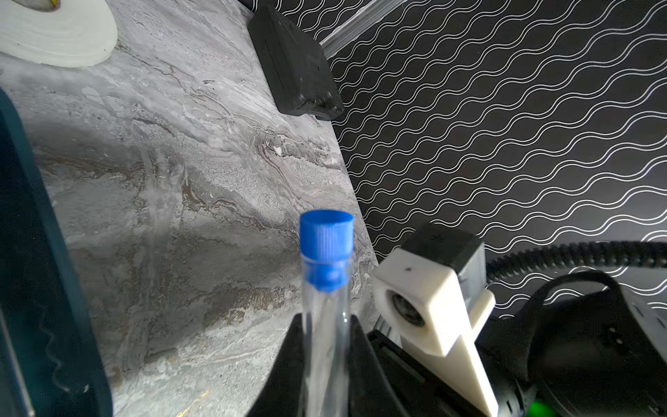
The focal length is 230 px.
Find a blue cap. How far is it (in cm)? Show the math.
Position in the image: (318, 238)
Endpoints: (301, 250), (352, 250)
Span in pixels = 352 − 301 = 51 px
Physical span ≈ 1.6 cm
Distance = focal length × physical span ÷ span in pixels = 230 × 1.6 ÷ 51 = 7.2 cm
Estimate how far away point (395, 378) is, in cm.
14.1
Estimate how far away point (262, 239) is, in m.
0.34
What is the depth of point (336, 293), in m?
0.07
